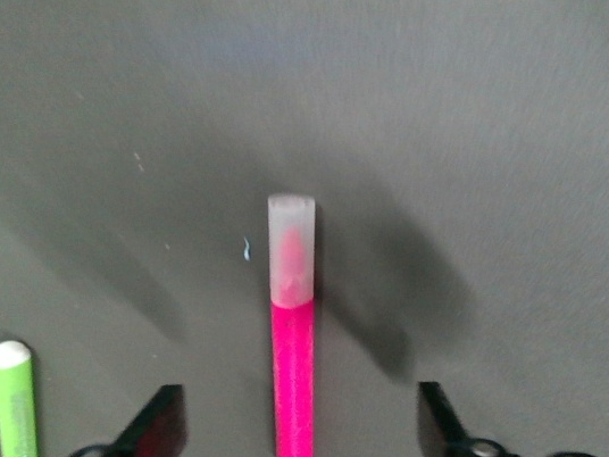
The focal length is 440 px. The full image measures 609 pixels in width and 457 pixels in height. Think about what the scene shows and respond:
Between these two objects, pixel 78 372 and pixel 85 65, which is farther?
pixel 78 372

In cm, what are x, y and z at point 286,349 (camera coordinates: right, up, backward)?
(-0.6, -4.4, -15.8)

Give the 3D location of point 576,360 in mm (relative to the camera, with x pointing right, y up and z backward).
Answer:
(92, -45, -140)

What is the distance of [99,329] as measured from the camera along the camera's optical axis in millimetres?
202

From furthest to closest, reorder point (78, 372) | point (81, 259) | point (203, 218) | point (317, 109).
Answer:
1. point (78, 372)
2. point (81, 259)
3. point (203, 218)
4. point (317, 109)

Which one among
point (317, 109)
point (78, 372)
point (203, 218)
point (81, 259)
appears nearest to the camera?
point (317, 109)

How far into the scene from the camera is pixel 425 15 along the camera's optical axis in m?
0.120

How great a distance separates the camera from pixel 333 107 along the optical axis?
13.6 cm

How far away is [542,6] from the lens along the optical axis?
4.37 inches

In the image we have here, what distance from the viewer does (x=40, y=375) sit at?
0.744 ft

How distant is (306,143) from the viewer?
14.3cm

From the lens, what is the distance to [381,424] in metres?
0.174

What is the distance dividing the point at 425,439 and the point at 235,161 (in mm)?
110

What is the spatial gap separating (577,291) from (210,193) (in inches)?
4.99

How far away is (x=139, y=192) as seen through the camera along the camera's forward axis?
169mm

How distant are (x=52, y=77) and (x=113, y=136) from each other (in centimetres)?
2.8

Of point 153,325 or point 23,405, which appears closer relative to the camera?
point 153,325

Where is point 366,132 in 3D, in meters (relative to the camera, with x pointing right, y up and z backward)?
(0.019, 0.029, -0.136)

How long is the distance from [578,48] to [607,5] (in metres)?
0.011

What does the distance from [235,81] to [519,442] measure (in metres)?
0.165

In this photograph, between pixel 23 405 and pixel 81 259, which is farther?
pixel 23 405

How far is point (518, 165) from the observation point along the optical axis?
126 mm

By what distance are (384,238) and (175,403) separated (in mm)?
88
